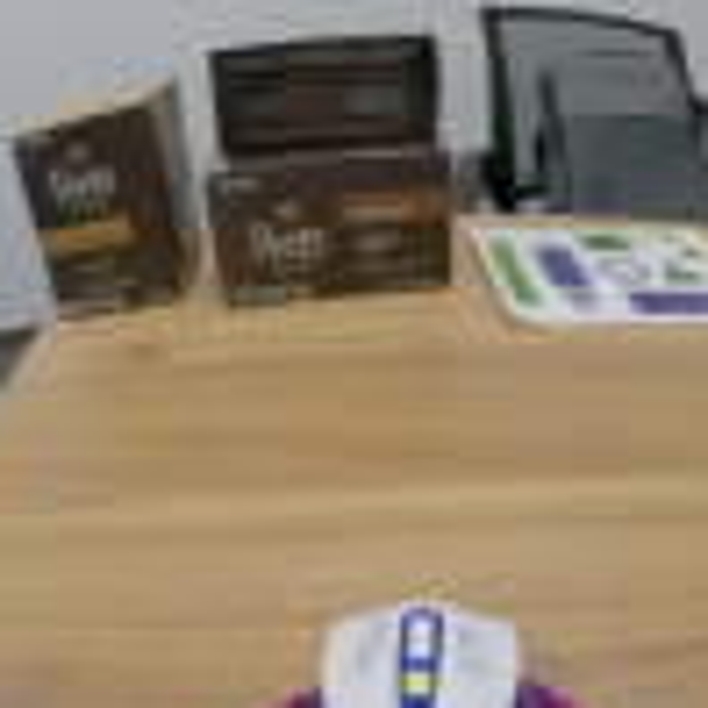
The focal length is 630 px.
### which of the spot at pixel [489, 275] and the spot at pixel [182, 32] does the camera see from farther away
the spot at pixel [182, 32]

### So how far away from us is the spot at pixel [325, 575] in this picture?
23.8 cm

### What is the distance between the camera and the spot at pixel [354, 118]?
35.3 cm

